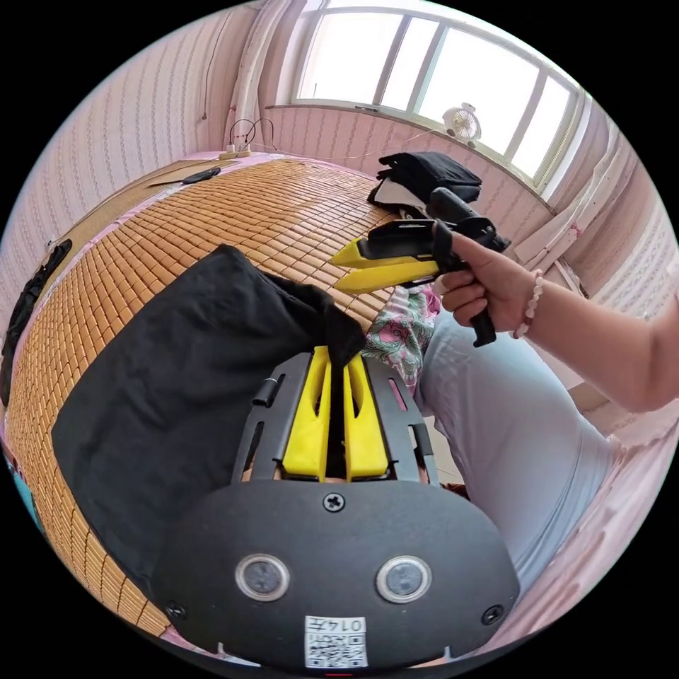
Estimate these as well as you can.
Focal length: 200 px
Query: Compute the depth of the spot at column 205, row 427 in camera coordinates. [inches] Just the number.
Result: 7.0
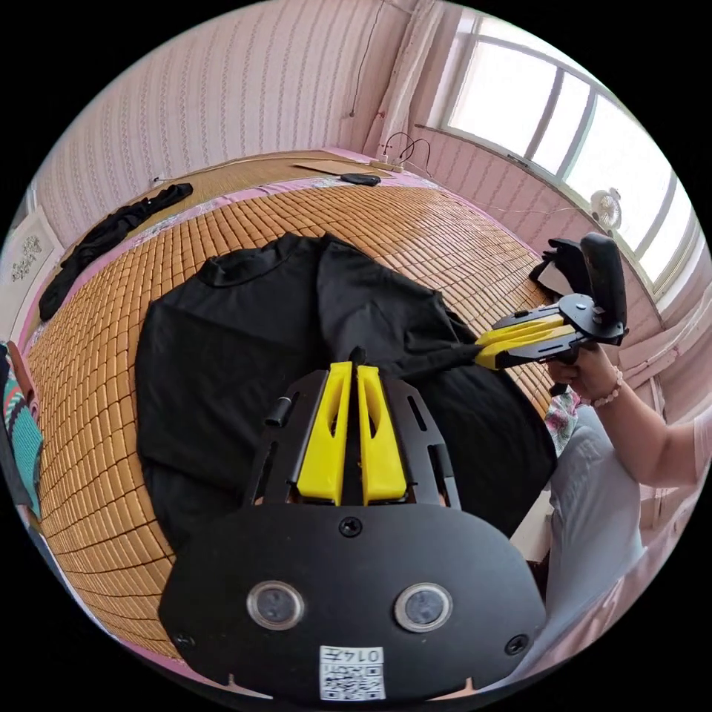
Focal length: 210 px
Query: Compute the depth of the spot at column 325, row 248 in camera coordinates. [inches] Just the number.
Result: 14.4
